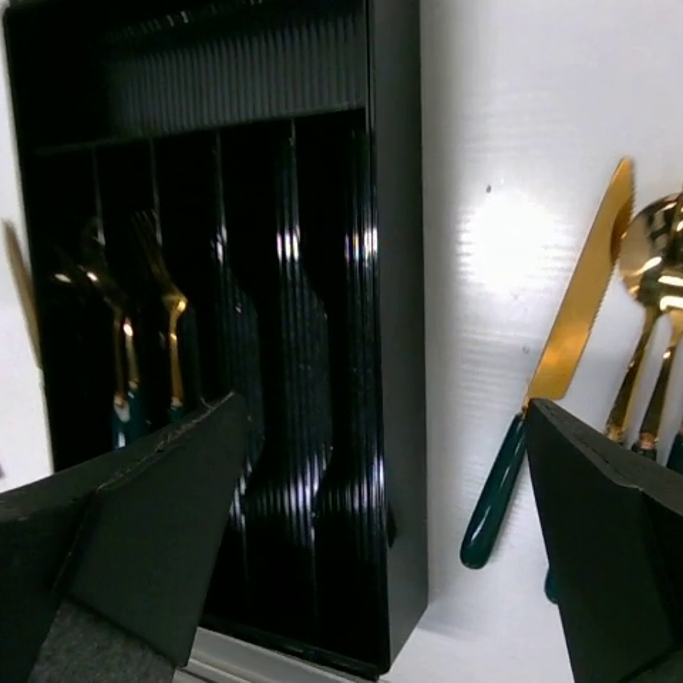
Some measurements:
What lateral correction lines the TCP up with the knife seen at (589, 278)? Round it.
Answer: 0.08 m right.
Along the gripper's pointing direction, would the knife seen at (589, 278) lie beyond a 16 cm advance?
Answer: No.
